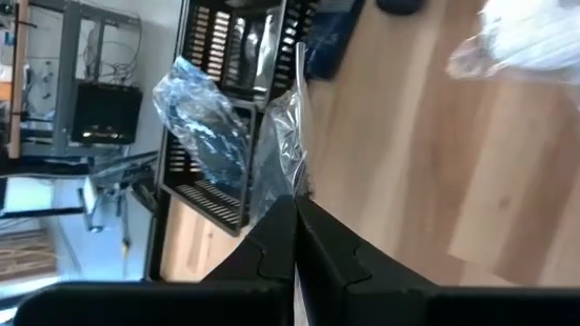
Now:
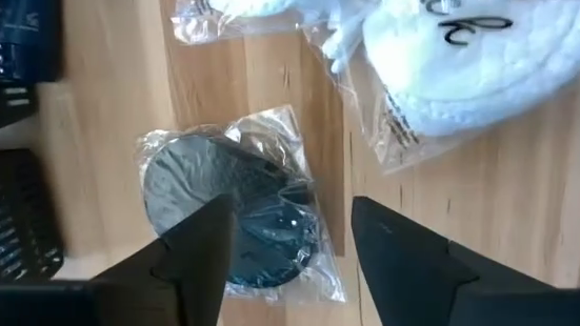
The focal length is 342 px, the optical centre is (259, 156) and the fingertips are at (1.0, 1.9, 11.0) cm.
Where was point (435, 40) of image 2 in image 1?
out of view
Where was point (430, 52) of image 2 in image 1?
out of view
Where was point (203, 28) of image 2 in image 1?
[475, 69]
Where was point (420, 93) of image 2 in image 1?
out of view
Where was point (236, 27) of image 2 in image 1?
[503, 73]
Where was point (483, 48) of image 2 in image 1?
out of view
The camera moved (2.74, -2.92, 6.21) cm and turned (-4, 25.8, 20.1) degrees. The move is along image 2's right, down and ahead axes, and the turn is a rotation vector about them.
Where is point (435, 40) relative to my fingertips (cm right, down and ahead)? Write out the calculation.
Match in image 1: out of view, so can't triangulate
Estimated depth ≈ 11.9 cm
Right of the camera = (x - centre x) × depth / focal length = (435 - 259) × 11.9 / 342 = 6.1 cm
Down from the camera = (y - centre y) × depth / focal length = (40 - 156) × 11.9 / 342 = -4.0 cm
From the fingertips = (right, down, depth) - fingertips = (6.1, -4.0, 11.9) - (1.0, 1.9, 11.0) = (5.1, -5.9, 0.9) cm
Between the fingers? no
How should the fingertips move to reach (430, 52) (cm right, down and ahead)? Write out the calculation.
Match in image 1: out of view, so can't triangulate
Estimated depth ≈ 12.1 cm
Right of the camera = (x - centre x) × depth / focal length = (430 - 259) × 12.1 / 342 = 6.0 cm
Down from the camera = (y - centre y) × depth / focal length = (52 - 156) × 12.1 / 342 = -3.7 cm
From the fingertips = (right, down, depth) - fingertips = (6.0, -3.7, 12.1) - (1.0, 1.9, 11.0) = (5.0, -5.6, 1.1) cm
Between the fingers? no
